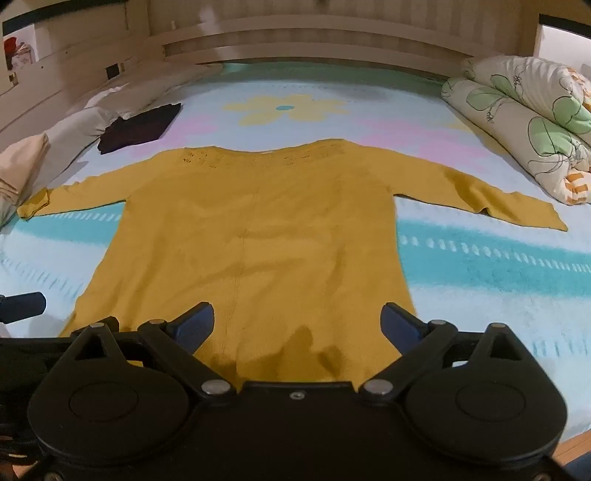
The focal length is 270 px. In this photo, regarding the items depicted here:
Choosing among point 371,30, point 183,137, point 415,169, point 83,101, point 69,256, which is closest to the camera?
point 69,256

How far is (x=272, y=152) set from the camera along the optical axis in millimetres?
478

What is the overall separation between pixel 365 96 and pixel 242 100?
0.377m

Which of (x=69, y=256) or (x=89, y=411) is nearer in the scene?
(x=89, y=411)

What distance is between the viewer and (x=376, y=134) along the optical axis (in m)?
0.536

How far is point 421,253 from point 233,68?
3.958ft

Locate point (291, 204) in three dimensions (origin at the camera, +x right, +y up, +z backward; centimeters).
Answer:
(-1.0, 5.7, -35.4)

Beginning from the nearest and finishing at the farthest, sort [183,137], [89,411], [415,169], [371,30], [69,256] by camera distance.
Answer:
1. [89,411]
2. [69,256]
3. [415,169]
4. [183,137]
5. [371,30]

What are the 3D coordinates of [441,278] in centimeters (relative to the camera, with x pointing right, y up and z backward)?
(15.2, -3.2, -26.7)

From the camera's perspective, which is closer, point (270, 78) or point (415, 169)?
point (415, 169)

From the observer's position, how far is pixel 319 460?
3.8cm

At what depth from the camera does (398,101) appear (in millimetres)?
725

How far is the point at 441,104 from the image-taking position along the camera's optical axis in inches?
28.99

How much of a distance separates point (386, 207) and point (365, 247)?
85mm

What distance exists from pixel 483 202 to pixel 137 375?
43.6 centimetres

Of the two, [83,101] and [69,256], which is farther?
[83,101]

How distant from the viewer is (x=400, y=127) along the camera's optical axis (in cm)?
57.2

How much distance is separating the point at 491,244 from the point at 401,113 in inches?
19.59

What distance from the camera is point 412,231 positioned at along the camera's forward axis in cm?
32.0

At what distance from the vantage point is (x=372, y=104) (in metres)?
0.687

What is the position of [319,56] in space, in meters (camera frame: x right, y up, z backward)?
(0.088, 0.850, -1.014)

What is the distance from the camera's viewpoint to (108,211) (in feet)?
1.206

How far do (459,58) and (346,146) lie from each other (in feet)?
3.322
